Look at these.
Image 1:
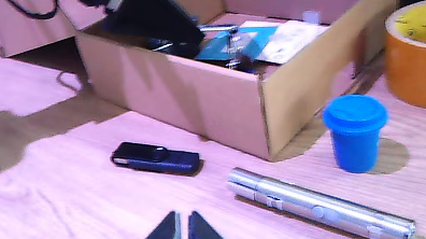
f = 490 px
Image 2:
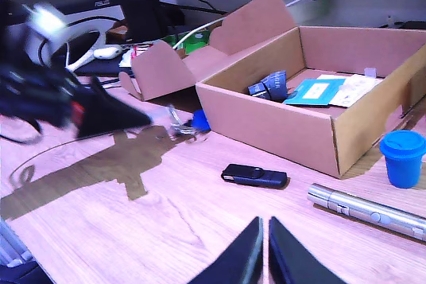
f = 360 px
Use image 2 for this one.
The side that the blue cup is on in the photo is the right.
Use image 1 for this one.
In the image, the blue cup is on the right.
